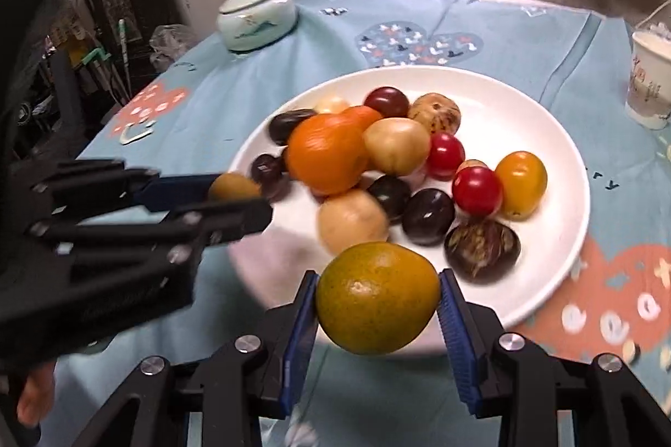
**Question:** If an object at the centre and the paper cup were listed from left to right, would the paper cup be listed after or before the centre object?
a: before b: after
**Answer:** b

**Question:** To centre the paper cup in the frame, would a right or left pan of the camera help?
a: left b: right
**Answer:** b

**Question:** Compared with the small fruit at (396, 143), does the citrus fruit at (378, 294) have more room between it and the photo's bottom edge?
a: no b: yes
**Answer:** a

